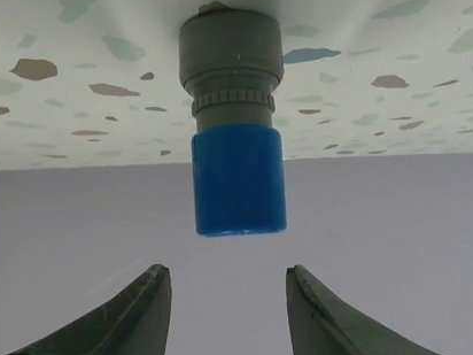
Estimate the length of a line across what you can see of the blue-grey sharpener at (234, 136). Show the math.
Actual size ≈ 6.4 cm
Opposite edges: (228, 9), (240, 233)
Size in pixels = √((240 − 228)² + (233 − 9)²) = 224 px
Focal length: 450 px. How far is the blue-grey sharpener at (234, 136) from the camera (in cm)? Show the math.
Depth = focal length × actual size ÷ size in pixels = 450 × 6.4 ÷ 224 = 12.9 cm
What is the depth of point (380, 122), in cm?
28.2
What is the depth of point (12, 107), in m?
0.21
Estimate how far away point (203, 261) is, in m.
0.42
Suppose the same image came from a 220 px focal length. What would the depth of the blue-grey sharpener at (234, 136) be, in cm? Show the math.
Depth = focal length × actual size ÷ size in pixels = 220 × 6.4 ÷ 224 = 6.3 cm
